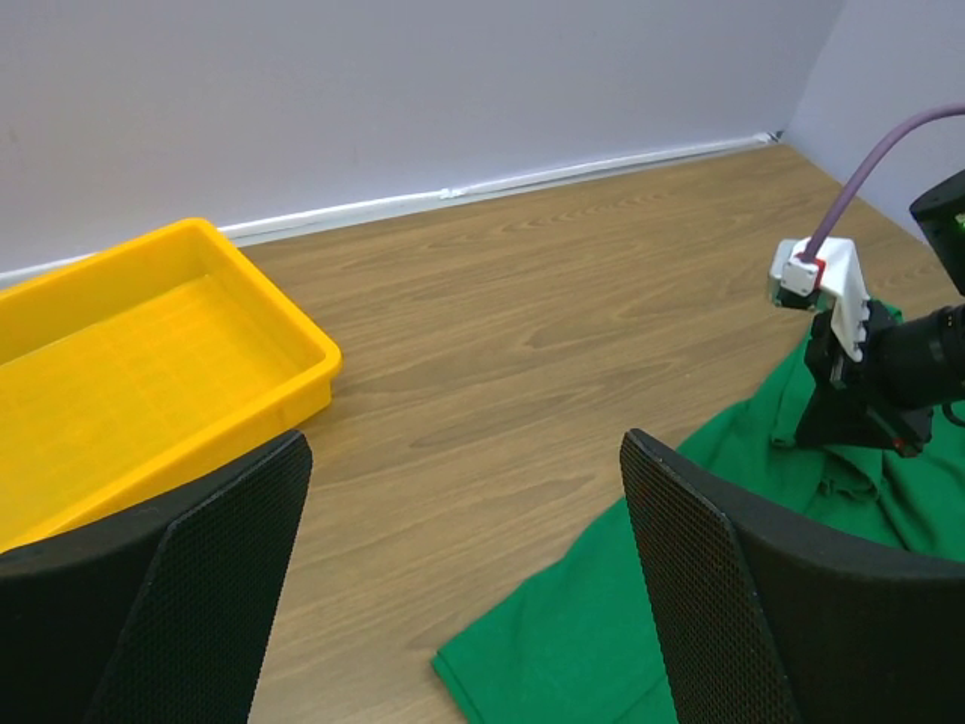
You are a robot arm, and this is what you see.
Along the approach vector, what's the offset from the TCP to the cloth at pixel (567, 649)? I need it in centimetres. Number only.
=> 2.1
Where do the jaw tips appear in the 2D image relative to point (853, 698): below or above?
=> above
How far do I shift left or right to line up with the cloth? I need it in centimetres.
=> right by 6.0
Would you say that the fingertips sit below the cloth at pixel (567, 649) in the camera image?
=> no
